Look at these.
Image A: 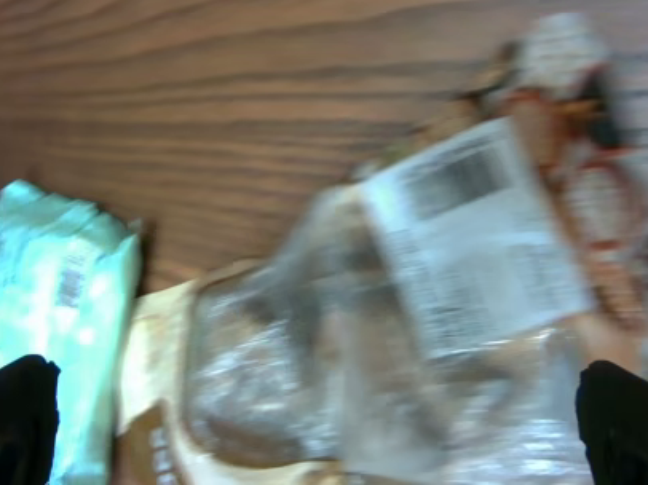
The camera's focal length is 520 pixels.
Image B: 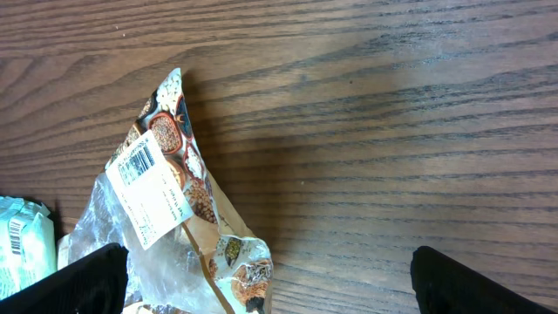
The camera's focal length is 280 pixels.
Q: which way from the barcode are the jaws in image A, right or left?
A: left
